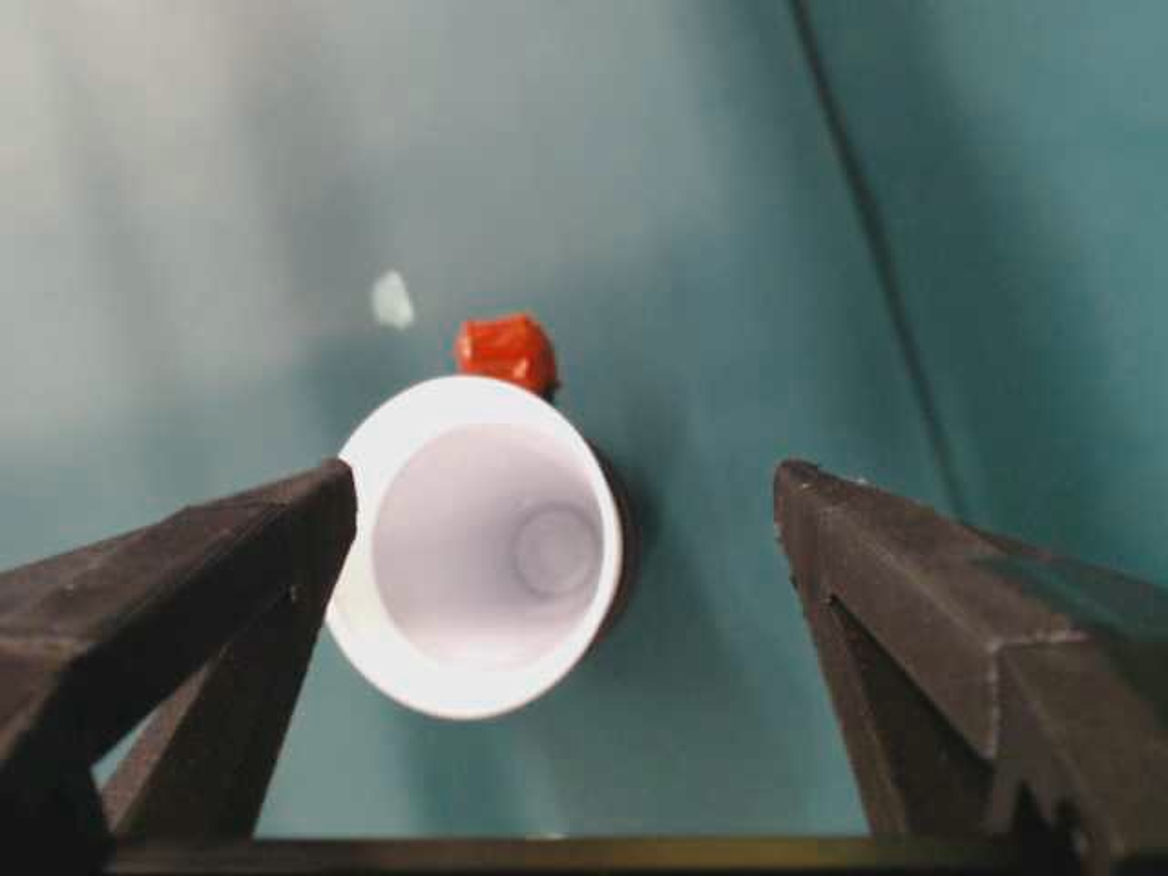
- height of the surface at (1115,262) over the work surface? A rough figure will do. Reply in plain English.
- It's 0 centimeters up.
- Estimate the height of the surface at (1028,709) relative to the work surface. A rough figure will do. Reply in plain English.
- Its height is 29 centimeters.
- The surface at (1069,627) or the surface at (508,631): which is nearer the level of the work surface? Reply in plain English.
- The surface at (508,631) is lower.
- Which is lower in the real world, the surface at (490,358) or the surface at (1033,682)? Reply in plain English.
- It's the surface at (490,358).
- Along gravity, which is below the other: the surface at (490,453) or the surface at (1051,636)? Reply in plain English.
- The surface at (490,453) is lower.
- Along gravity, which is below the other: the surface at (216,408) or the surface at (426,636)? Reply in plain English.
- It's the surface at (216,408).
